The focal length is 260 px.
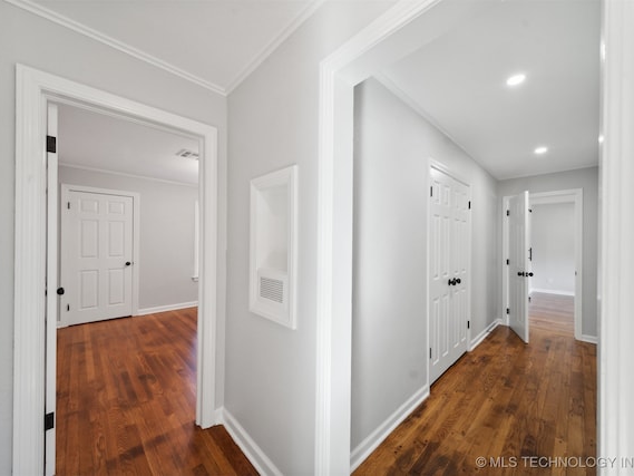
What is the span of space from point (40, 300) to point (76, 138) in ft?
8.71

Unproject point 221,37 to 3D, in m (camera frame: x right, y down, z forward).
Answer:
(-0.55, -1.16, 1.50)

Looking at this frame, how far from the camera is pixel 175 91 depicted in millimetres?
1818

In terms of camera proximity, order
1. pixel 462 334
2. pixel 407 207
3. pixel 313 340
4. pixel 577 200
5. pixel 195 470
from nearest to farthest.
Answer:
pixel 313 340 < pixel 195 470 < pixel 407 207 < pixel 462 334 < pixel 577 200

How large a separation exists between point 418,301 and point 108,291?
4.95m

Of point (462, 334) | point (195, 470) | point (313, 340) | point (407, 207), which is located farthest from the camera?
point (462, 334)

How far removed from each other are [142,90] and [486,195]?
4.32 meters

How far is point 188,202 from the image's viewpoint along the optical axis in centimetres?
541

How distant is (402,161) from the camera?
2024 mm

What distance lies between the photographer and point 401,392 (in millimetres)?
1987

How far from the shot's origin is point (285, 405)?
1.40 metres

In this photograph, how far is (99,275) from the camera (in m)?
4.35

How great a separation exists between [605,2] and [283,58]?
52.5 inches

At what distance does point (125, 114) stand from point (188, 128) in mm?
359

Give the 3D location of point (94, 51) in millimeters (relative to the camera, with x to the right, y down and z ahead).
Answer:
(-1283, -1074, 1520)

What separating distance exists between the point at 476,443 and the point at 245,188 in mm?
2365

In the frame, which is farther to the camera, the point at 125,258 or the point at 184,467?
the point at 125,258

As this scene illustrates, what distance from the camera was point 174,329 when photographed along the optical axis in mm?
4032

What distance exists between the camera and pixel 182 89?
185cm

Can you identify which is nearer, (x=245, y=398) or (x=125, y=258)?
(x=245, y=398)

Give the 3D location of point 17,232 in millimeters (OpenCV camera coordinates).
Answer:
(-1464, -25, 1297)

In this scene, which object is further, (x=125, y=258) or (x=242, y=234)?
(x=125, y=258)

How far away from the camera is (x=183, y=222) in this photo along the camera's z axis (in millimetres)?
5346
